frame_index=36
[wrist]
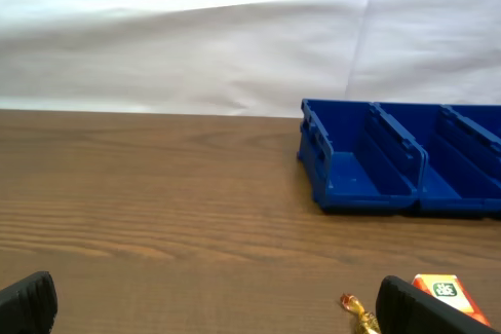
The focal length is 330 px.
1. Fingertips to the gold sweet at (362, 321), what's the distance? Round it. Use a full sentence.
From the fingertips, the distance to the gold sweet at (362, 321) comes to 22 cm.
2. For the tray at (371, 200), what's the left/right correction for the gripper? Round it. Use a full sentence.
The lateral move that lines the hand up with the tray at (371, 200) is 16 cm right.
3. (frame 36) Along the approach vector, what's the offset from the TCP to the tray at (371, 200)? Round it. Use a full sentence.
In the gripper's forward direction, the gap from the tips to the tray at (371, 200) measures 25 cm.
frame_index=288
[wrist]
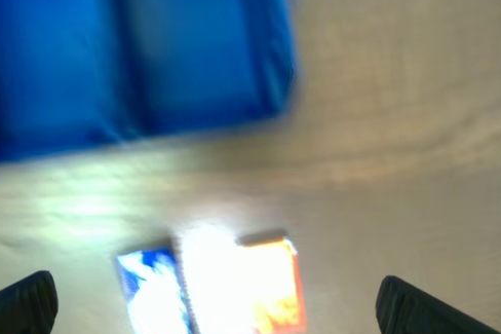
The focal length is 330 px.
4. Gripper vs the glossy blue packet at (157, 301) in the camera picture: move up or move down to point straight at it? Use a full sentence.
For the fingers to point right at the glossy blue packet at (157, 301), the wrist-cam view says move down.
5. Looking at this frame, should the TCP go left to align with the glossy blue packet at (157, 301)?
Yes
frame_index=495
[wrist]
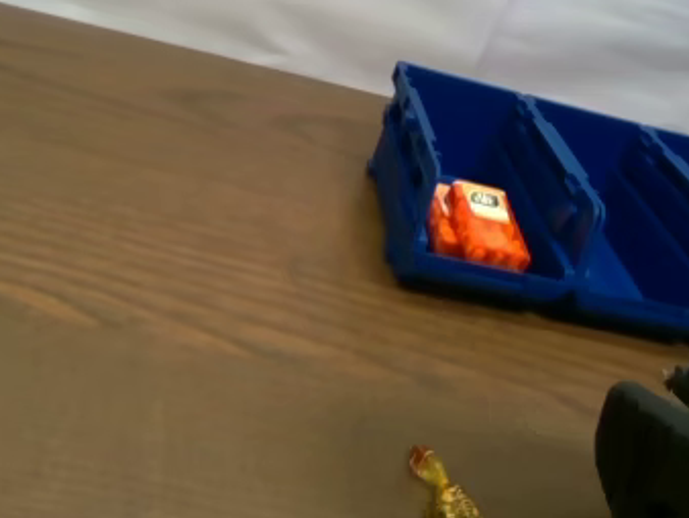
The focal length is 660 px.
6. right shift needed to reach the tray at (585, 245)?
Yes
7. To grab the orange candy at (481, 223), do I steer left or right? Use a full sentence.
With respect to the fingers, the orange candy at (481, 223) is located on the right.
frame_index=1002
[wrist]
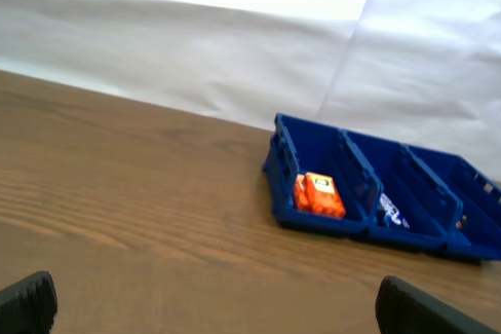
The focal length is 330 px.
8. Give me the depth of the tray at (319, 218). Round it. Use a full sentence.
The camera is separated from the tray at (319, 218) by 37 cm.
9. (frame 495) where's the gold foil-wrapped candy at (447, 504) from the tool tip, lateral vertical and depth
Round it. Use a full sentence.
I can touch the gold foil-wrapped candy at (447, 504) with my fingertips by moving 7 cm right, 16 cm down and 11 cm forward.
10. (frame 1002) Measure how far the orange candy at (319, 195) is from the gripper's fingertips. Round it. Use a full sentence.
Distance from the claw tips to the orange candy at (319, 195) is estimated at 31 cm.
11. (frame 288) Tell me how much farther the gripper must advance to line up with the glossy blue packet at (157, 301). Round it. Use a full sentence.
The along-axis distance from the fingertips to the glossy blue packet at (157, 301) works out to 11 cm.
